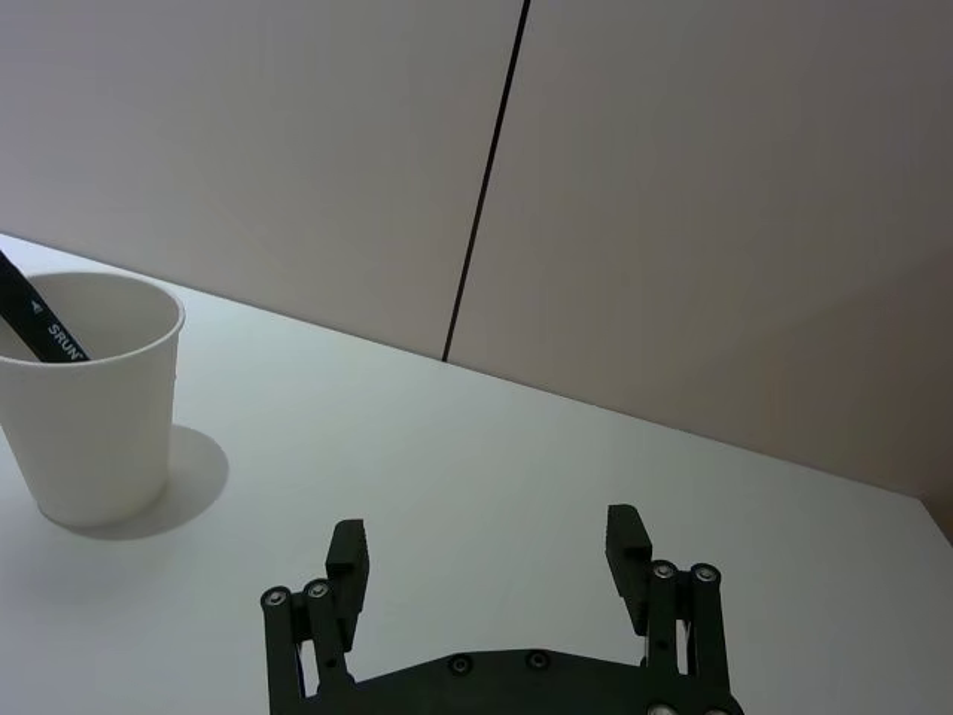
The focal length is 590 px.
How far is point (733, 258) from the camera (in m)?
0.417
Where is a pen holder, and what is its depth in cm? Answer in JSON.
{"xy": [90, 404], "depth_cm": 25.3}
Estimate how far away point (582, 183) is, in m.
0.416
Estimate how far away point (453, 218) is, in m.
0.450
